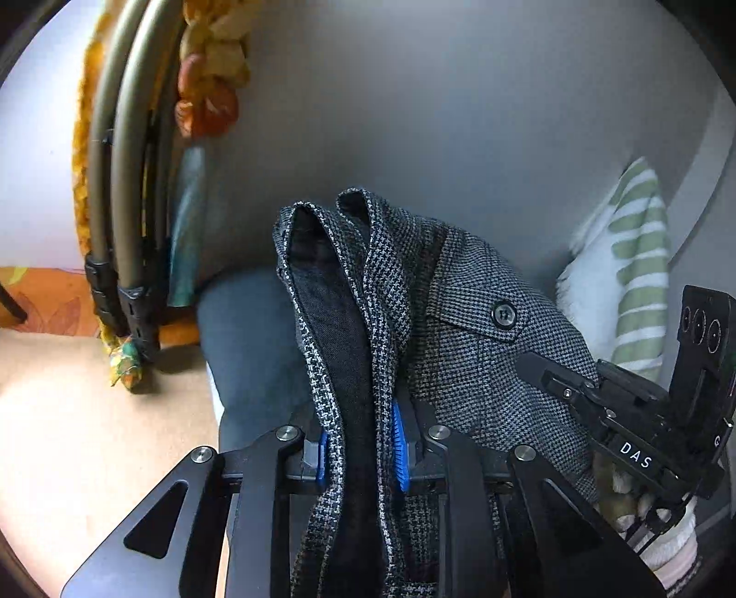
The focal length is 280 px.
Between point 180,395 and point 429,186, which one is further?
point 429,186

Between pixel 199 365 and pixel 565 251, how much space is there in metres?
0.524

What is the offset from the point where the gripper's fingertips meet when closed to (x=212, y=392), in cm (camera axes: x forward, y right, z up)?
(4.4, -10.9, -2.8)

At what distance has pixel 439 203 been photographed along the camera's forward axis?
25.9 centimetres

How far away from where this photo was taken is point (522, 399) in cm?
12.3

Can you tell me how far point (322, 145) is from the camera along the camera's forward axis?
0.184 meters

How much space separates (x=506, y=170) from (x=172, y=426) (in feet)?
1.227

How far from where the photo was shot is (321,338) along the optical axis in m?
0.096

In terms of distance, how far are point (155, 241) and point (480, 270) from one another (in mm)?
192

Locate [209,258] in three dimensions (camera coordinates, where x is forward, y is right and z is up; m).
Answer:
(0.168, -0.105, 0.032)

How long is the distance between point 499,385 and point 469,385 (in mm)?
18

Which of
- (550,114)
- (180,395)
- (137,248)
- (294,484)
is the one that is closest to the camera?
(294,484)

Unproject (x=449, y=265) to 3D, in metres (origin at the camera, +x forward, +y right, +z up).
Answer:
(0.147, 0.046, 0.022)

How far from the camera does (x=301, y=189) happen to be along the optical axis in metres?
0.206

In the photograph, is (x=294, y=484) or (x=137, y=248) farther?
(x=137, y=248)

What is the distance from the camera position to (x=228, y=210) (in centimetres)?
17.5

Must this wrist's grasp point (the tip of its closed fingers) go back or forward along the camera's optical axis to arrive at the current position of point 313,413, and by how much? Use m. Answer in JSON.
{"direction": "back", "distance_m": 0.041}

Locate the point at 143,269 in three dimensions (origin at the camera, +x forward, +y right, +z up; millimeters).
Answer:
(126, -128, 21)

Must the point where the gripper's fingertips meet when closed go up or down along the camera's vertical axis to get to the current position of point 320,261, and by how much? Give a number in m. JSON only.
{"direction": "up", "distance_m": 0.052}

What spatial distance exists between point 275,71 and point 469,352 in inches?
8.16

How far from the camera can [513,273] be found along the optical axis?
0.149 m

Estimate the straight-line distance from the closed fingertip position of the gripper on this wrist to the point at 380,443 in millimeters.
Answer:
43

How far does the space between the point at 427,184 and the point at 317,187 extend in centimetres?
10.1

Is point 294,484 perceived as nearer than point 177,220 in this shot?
Yes

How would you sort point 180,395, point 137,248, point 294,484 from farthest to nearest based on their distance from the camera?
point 180,395
point 137,248
point 294,484

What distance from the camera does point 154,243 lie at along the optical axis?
0.131 meters

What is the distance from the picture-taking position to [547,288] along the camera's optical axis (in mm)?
412
